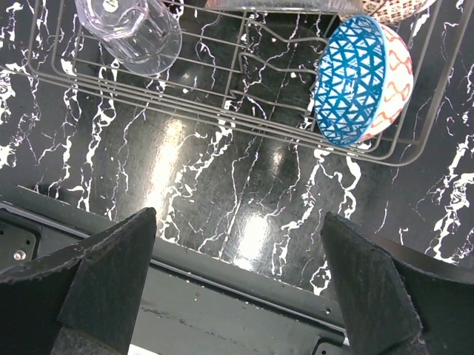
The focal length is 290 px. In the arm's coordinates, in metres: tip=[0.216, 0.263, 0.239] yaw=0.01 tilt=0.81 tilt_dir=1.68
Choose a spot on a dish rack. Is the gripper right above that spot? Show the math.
Dish rack: pixel (231, 95)
Going straight down, the gripper lands at: (257, 183)
Offset right in the picture: about -0.032 m
Offset up in the picture: about 0.111 m
Picture right, in the arm's axes = (cos(yaw), sin(yaw)) = (cos(0.01), sin(0.01)) = (1.000, 0.010)
Picture up, in the arm's axes = (-sin(yaw), cos(yaw)) = (-0.010, 1.000)
Move = offset right * picture right + offset up * picture up = -0.032 * (1.000, 0.010) + 0.111 * (-0.010, 1.000) = (-0.033, 0.111) m
Goal = tip + move = (0.216, 0.263) + (-0.033, 0.111) = (0.183, 0.374) m
Length of the move = sqrt((-0.033)^2 + 0.111^2) = 0.116 m
Lined up (within 0.02 m)? 0.116 >= 0.02, so no
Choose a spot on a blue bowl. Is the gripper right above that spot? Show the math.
Blue bowl: pixel (349, 86)
Going straight down, the gripper lands at: (257, 183)
Offset right in the picture: about 0.100 m
Offset up in the picture: about 0.106 m
Picture right, in the arm's axes = (cos(yaw), sin(yaw)) = (cos(0.01), sin(0.01)) = (1.000, 0.010)
Picture up, in the arm's axes = (-sin(yaw), cos(yaw)) = (-0.010, 1.000)
Move = offset right * picture right + offset up * picture up = 0.100 * (1.000, 0.010) + 0.106 * (-0.010, 1.000) = (0.099, 0.107) m
Goal = tip + move = (0.216, 0.263) + (0.099, 0.107) = (0.315, 0.370) m
Length of the move = sqrt(0.099^2 + 0.107^2) = 0.146 m
Lined up (within 0.02 m)? 0.146 >= 0.02, so no
